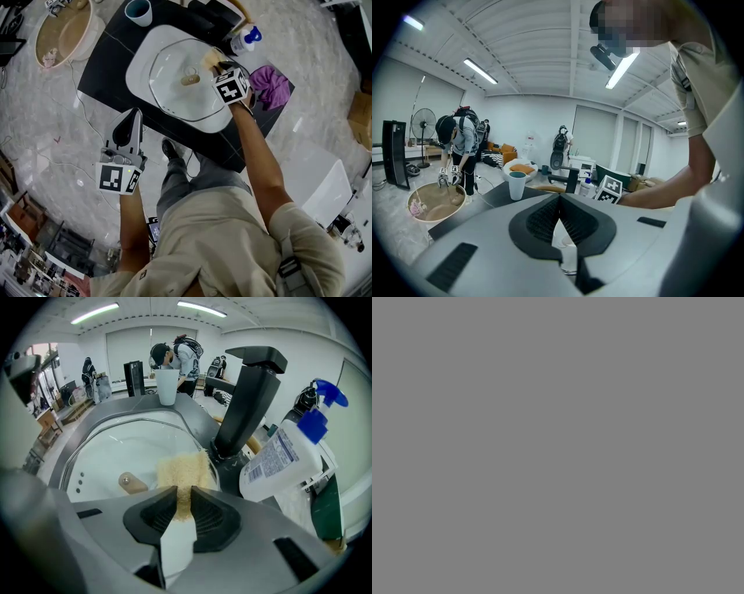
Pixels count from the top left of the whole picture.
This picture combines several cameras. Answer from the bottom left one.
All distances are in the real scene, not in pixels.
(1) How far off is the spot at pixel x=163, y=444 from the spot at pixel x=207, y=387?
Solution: About 358.6 cm.
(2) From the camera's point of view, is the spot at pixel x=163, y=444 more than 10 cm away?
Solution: yes
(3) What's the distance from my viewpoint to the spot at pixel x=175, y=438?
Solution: Somewhere near 21.7 cm.
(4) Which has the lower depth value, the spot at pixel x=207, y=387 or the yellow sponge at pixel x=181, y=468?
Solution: Pretty sure it's the yellow sponge at pixel x=181, y=468.
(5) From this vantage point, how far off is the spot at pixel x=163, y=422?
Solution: 25.0 cm, roughly.
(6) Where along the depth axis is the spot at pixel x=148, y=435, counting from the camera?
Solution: Its depth is about 21.7 cm.
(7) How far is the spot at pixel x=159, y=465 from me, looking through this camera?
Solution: 11.3 cm from the camera.
